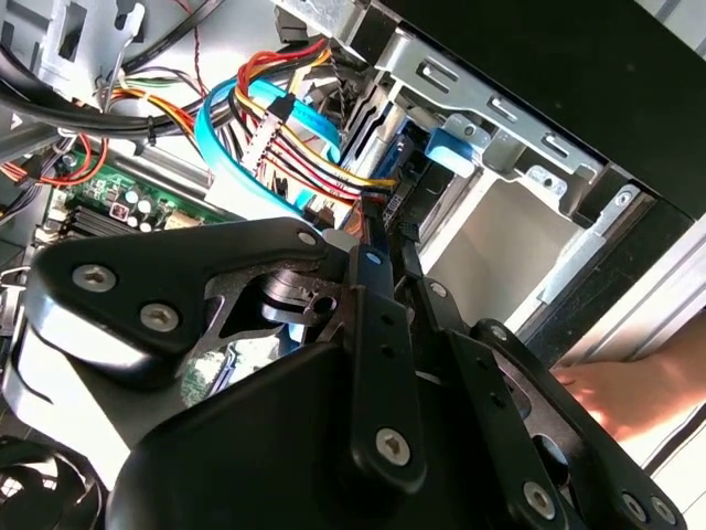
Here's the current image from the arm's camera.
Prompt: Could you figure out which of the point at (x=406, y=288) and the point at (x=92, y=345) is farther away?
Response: The more distant is the point at (x=406, y=288).

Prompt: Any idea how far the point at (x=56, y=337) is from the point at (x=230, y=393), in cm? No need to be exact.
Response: It comes to 3 cm.

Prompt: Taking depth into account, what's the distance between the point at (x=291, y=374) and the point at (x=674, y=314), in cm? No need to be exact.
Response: Best guess: 44 cm.

